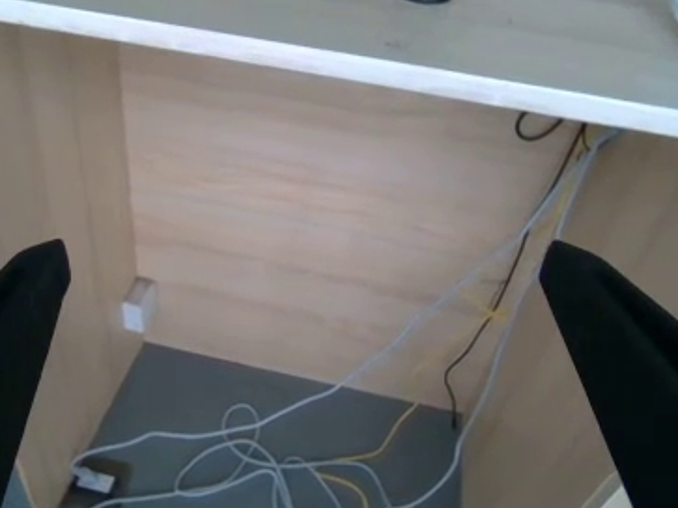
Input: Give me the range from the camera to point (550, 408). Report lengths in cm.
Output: Estimated at 88.2 cm.
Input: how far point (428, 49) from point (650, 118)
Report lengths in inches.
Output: Roughly 5.4 in.
